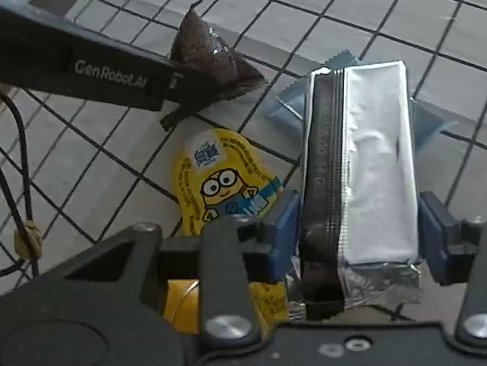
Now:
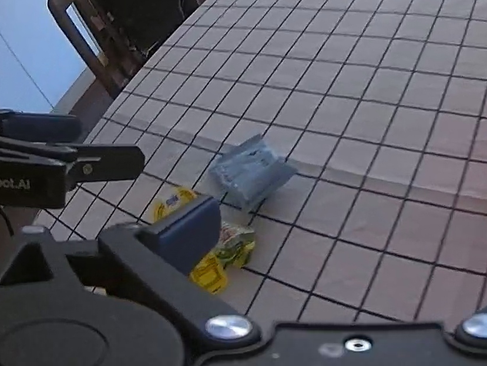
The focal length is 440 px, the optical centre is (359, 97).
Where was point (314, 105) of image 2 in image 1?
[444, 12]
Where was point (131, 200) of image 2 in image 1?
[127, 136]
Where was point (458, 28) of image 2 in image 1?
out of view
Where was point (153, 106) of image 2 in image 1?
out of view
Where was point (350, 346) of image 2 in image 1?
on the gripper
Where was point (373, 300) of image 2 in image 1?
out of view
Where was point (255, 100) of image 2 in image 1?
out of view
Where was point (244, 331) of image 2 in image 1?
on the gripper
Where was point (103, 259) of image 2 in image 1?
on the gripper
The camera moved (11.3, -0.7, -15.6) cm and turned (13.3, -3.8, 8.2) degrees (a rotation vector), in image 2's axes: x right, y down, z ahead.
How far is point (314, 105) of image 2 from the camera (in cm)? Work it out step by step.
Same point in image 1: (444, 12)
Lens distortion: small
Without the rotation = (444, 12) rotated by (-13.3, 3.8, -8.2) degrees = (467, 101)
Shift in x = 467 − 314 = 153 px
Pixels from centre = 467 − 359 = 108 px
Depth = (focal length × move right − pixels from centre × move ahead) ÷ shift = (440 × 11.3 − 108 × (-15.6)) ÷ 153 = (4972 − (-1684.8)) ÷ 153 = 6656.8 ÷ 153 = 43.5 cm
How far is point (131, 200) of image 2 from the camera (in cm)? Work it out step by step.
Same point in image 1: (127, 136)
Lens distortion: too large to triangulate
Estimated depth ≈ 38.5 cm
